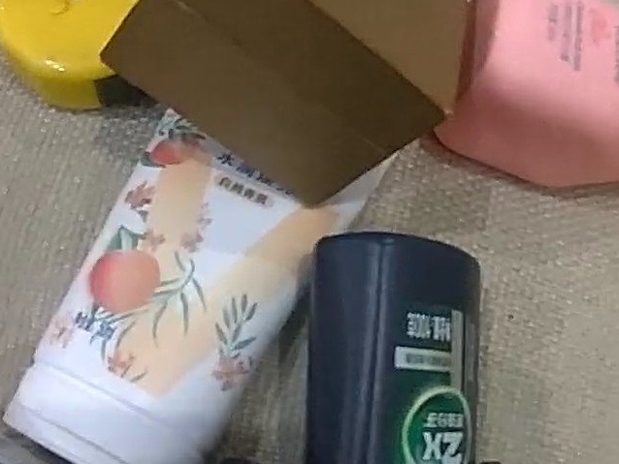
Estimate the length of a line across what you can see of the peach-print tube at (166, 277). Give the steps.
Physical span ≈ 4.4 cm
Endpoints: (98, 234), (270, 342)
Apparent span = √((270 − 98)² + (342 − 234)²) = 203 px
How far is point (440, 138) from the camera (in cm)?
17.9
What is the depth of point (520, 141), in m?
0.170
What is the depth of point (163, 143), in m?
0.160
